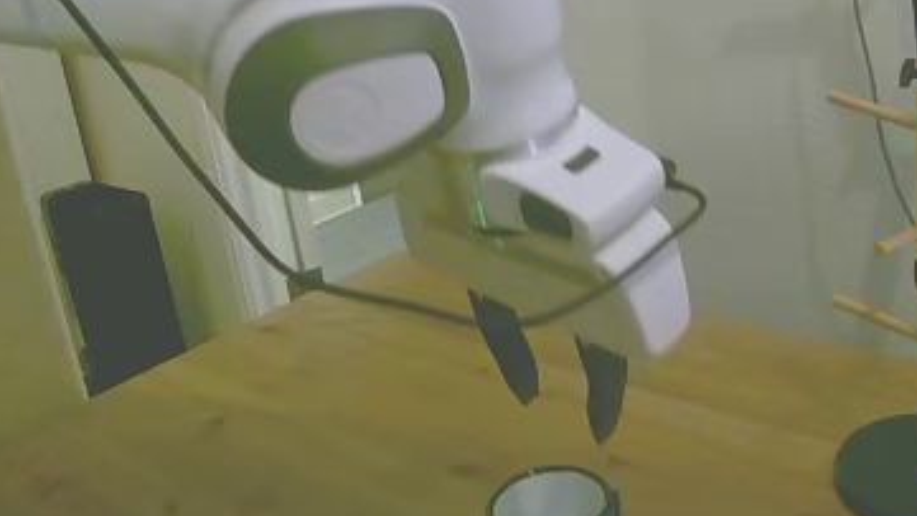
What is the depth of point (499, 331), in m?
0.63
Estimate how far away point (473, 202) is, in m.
0.52
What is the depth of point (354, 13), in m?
0.44
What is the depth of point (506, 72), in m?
0.49
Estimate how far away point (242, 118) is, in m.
0.44
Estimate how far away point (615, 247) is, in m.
0.50
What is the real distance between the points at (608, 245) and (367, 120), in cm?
13.7
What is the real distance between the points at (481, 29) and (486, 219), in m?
0.11
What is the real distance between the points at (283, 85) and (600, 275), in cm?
19.2
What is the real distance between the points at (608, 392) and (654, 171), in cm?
15.9
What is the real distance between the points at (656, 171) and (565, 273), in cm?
7.7
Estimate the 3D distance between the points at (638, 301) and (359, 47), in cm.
18.9
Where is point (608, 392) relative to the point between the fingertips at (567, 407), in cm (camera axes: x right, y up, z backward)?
2.3, 2.2, 4.8
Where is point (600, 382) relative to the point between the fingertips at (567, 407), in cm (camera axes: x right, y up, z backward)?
1.8, 3.1, 6.1
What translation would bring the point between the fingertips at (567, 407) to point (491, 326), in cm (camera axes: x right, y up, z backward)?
-4.9, 5.4, 0.6
